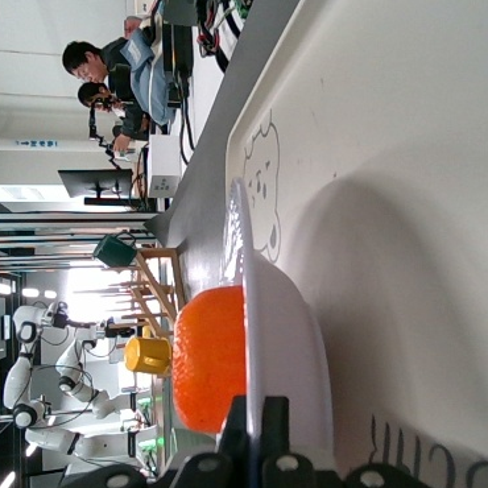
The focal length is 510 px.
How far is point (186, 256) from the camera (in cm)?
90.4
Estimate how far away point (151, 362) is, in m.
0.954
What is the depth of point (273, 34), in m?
0.347
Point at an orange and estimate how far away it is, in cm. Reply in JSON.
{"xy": [209, 333], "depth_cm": 21.1}
